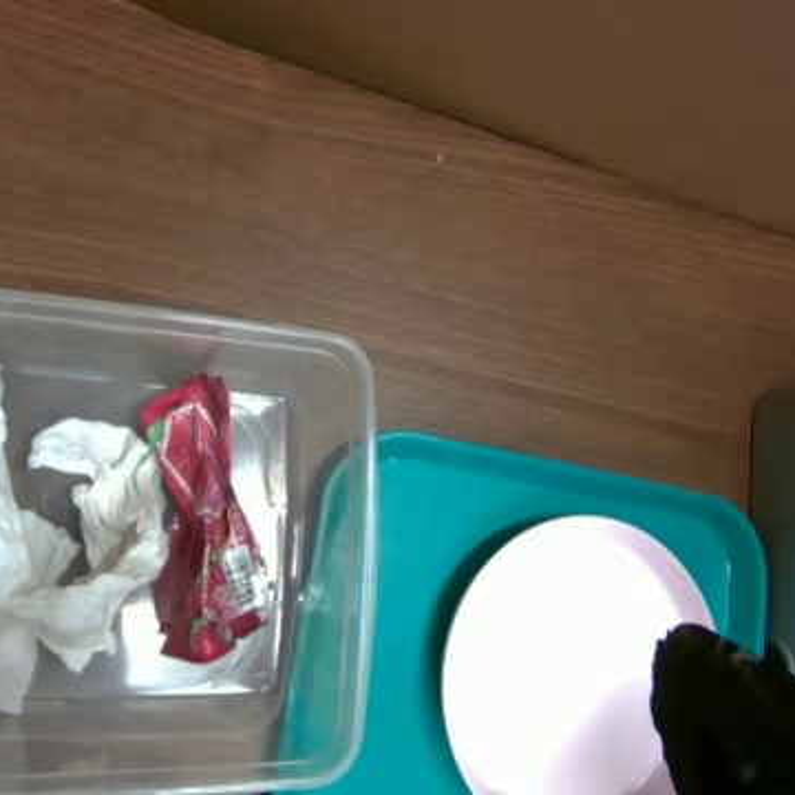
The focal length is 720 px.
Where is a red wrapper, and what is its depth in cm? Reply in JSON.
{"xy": [208, 588], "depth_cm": 34.3}
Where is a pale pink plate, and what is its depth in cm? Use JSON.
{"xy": [581, 595], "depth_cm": 43.0}
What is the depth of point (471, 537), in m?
0.43
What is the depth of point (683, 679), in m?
0.09
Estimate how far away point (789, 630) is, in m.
0.45
